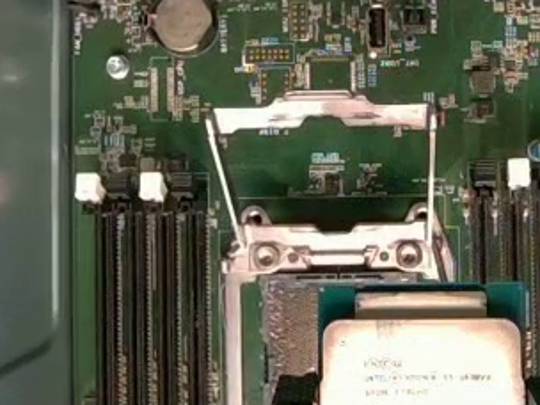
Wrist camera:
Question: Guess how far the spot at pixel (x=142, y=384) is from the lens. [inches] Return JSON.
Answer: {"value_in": 9.7}

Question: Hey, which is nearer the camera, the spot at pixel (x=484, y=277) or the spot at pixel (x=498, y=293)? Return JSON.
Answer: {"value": "spot at pixel (x=498, y=293)"}

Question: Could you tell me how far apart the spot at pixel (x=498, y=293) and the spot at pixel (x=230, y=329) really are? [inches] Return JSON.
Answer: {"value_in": 4.5}

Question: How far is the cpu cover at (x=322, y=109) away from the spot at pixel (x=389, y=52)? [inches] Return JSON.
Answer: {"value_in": 1.2}

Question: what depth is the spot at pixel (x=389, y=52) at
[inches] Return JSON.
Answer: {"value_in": 9.0}

